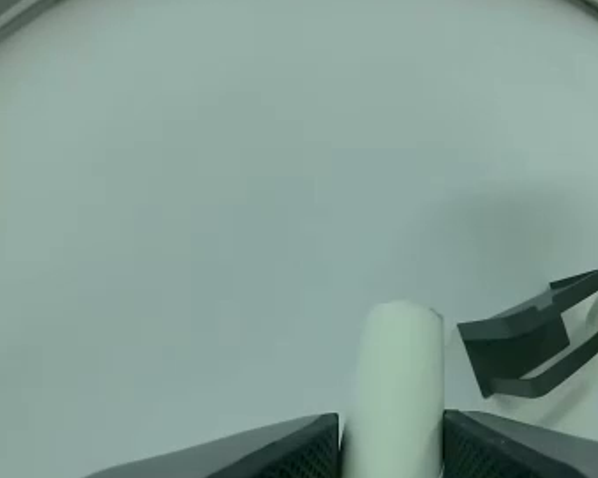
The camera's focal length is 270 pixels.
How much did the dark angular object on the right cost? I can't tell its price from the photo.
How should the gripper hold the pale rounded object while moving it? Firmly but gently, without squeezing hard
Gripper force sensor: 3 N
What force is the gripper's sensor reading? 3 N
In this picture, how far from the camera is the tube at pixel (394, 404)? 8.1 cm
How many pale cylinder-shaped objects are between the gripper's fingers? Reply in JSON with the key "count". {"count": 1}
